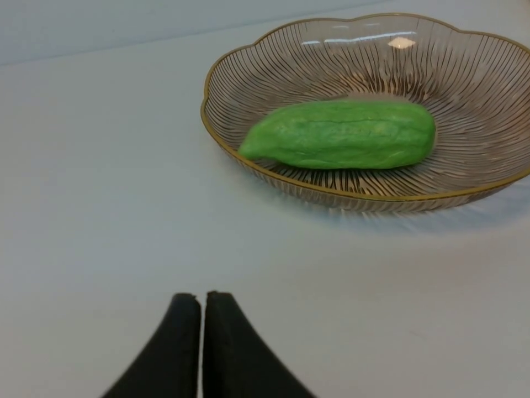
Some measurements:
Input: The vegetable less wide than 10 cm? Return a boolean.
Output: true
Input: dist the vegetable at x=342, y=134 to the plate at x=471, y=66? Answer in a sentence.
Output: My estimate is 16.0 cm.
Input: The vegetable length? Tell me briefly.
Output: Roughly 12.0 cm at its longest.
